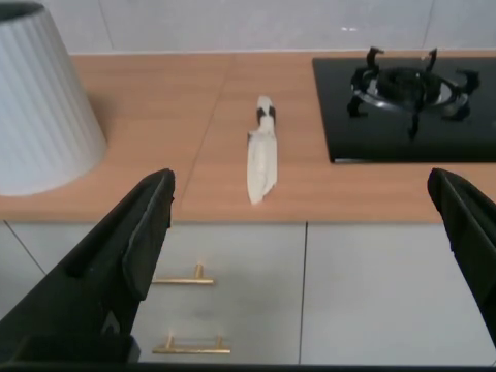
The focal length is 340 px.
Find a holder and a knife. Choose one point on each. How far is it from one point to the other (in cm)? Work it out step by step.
Holder: at (17, 98), depth ≈ 36.5 cm
Knife: at (260, 155), depth ≈ 42.7 cm
Offset across the image ≈ 27.0 cm
Depth offset = 42.7 - 36.5 = 6.2 cm
Distance = √(offset across the image² + depth offset²) = √(27.0² + 6.2²) = 27.7 cm
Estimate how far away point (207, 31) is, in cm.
82.8
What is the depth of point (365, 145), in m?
0.475
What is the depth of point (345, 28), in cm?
81.9
